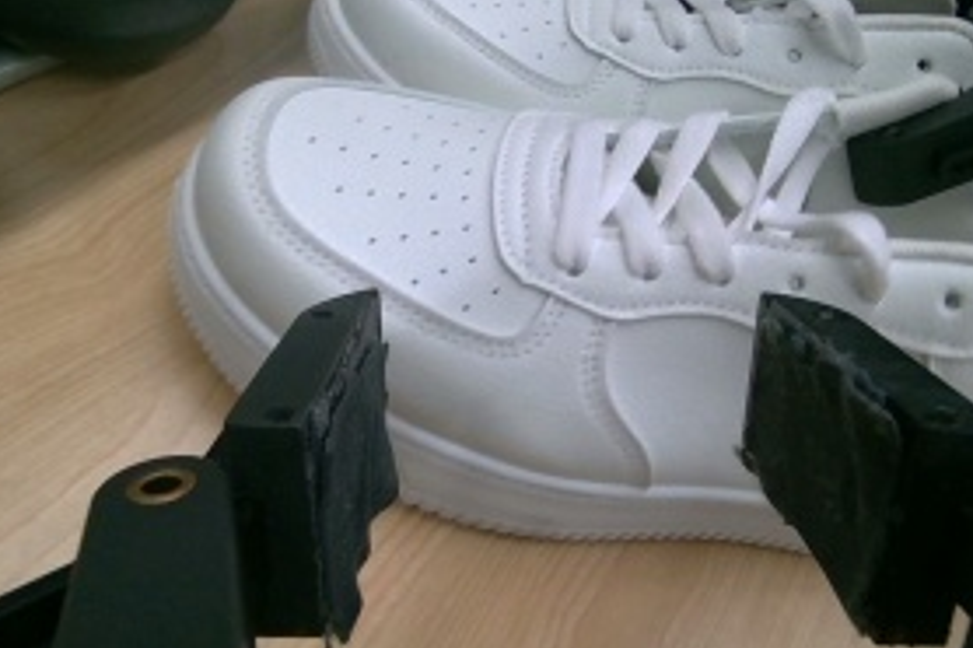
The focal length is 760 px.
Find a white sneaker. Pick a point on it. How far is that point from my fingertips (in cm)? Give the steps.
Where the fingertips would meet: at (561, 353), depth ≈ 11.2 cm
White sneaker: at (572, 243), depth ≈ 16.7 cm
Ahead = object depth − fingertip depth = 16.7 − 11.2 = 5.5 cm
Right of the fingertips ≈ 0.7 cm
Down from the fingertips ≈ -2.3 cm
Total distance = √(ahead² + right² + down²) = √(5.5² + 0.7² + (-2.3)²) = 6.0 cm
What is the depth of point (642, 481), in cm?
18.3
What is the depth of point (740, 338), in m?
0.172
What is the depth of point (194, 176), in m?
0.177
